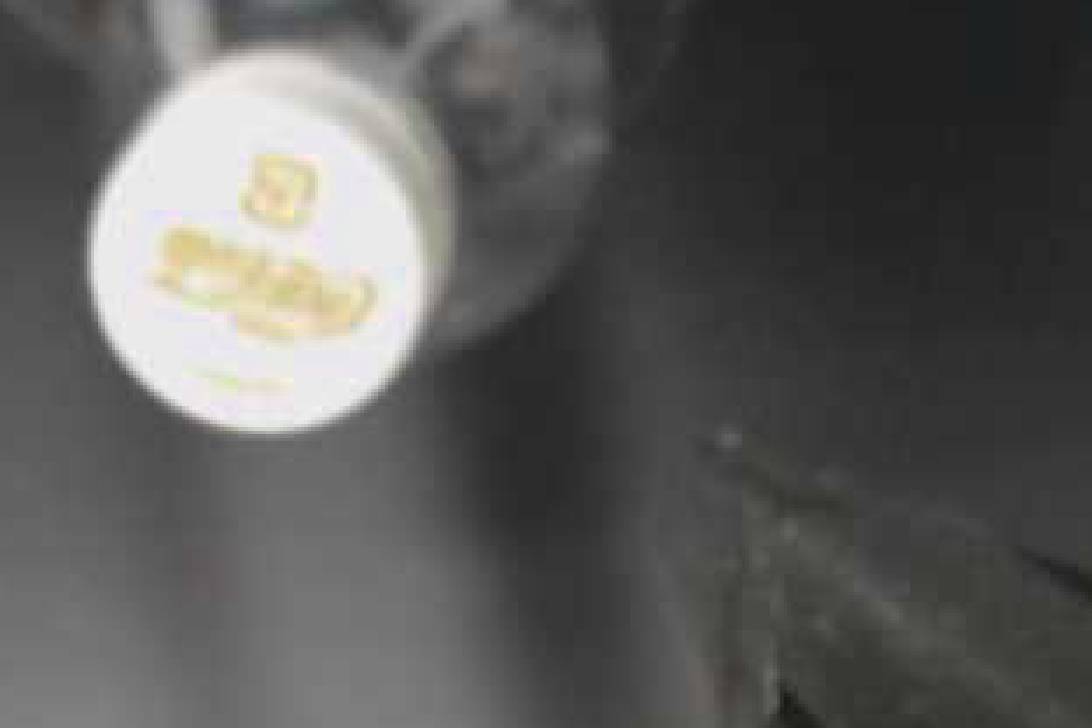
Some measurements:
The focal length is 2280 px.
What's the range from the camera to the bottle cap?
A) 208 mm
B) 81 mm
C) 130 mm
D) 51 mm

A)

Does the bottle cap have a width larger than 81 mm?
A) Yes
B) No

B)

